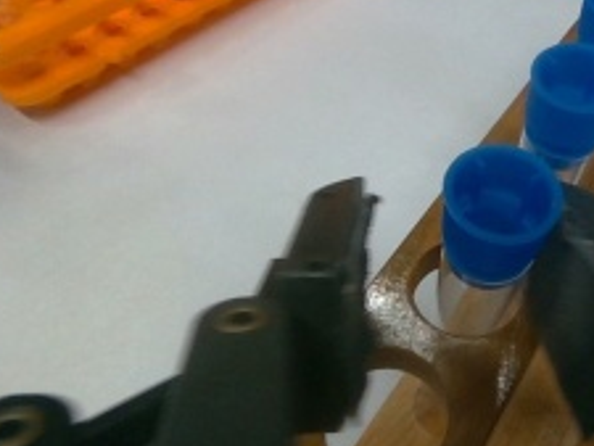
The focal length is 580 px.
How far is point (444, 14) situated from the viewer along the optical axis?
0.321m

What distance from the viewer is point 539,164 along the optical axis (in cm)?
7.0

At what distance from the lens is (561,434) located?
0.157 meters

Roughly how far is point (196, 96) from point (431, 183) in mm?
134

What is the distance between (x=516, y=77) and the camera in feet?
0.915

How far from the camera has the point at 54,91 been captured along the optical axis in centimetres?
29.5

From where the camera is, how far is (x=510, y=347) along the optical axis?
0.098 metres

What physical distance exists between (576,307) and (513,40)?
26.5 centimetres

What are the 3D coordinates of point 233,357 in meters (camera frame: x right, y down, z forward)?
(-0.007, 0.015, 0.067)

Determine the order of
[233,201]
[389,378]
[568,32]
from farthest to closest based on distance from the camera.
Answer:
[233,201] > [389,378] > [568,32]

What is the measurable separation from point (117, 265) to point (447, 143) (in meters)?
0.149

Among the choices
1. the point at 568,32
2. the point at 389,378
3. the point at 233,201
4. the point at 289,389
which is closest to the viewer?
the point at 289,389

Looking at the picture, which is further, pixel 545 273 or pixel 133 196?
pixel 133 196

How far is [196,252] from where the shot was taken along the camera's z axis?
0.240 meters

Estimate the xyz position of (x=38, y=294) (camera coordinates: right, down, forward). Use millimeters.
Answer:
(-97, 27, 240)

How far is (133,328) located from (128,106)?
0.430ft

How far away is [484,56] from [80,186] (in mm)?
209

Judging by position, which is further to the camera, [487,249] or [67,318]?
[67,318]

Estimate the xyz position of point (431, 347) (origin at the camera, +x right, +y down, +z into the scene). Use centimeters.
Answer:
(2.6, 2.3, 10.7)

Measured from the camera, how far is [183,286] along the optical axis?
231 mm

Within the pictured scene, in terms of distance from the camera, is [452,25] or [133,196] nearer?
[133,196]

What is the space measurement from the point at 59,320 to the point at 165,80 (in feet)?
0.467

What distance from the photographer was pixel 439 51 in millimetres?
301
